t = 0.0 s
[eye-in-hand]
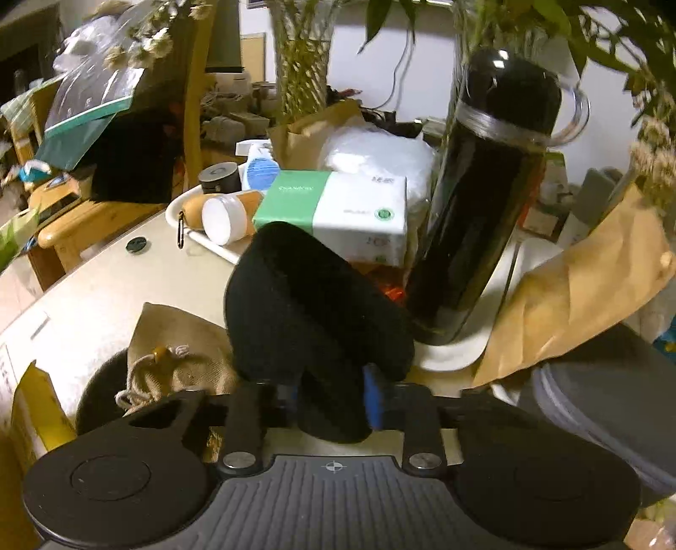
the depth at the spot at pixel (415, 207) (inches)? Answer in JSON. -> {"value_in": 11.5}
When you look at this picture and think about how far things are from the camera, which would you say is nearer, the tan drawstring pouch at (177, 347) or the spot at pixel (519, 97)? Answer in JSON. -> {"value": "spot at pixel (519, 97)"}
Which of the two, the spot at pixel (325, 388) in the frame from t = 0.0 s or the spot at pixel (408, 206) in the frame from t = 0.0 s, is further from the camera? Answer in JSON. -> {"value": "spot at pixel (408, 206) in the frame from t = 0.0 s"}
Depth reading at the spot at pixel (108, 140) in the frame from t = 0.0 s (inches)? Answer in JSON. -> {"value_in": 17.5}
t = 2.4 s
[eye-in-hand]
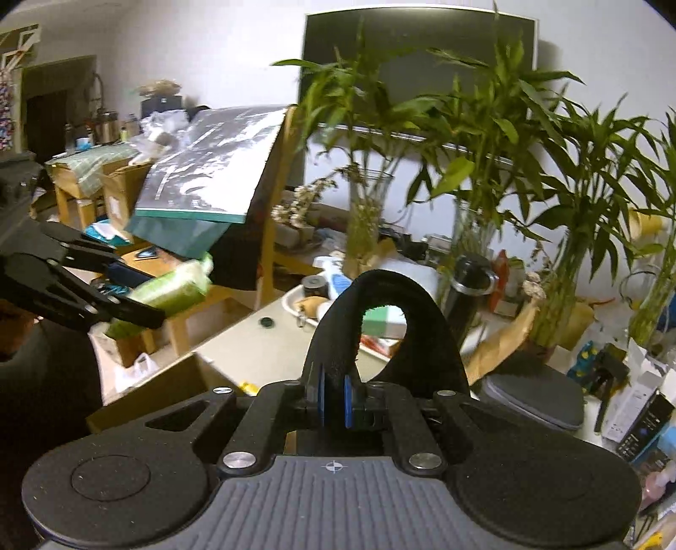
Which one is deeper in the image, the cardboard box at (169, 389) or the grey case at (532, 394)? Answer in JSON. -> {"value": "grey case"}
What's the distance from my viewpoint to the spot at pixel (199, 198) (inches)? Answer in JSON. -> {"value_in": 32.3}
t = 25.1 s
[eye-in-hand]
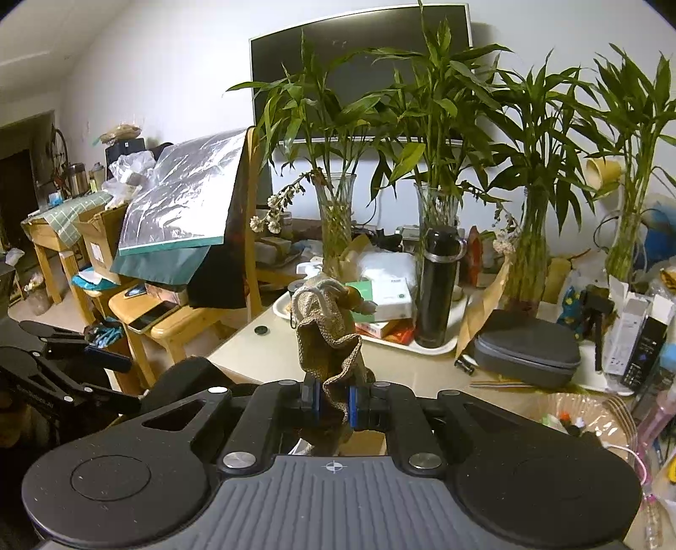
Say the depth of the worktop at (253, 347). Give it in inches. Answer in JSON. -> {"value_in": 25.9}
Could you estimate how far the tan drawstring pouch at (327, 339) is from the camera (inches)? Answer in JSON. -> {"value_in": 4.1}
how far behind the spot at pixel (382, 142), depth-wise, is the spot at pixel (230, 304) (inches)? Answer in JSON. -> {"value_in": 11.1}
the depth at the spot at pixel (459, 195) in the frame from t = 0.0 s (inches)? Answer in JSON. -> {"value_in": 7.5}
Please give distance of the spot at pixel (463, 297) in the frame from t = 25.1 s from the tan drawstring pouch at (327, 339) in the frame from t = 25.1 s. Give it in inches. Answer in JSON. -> {"value_in": 29.6}
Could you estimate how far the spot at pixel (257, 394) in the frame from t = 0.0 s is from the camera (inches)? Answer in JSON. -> {"value_in": 3.4}
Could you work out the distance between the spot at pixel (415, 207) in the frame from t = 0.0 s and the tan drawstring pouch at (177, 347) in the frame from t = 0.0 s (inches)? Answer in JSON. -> {"value_in": 9.5}
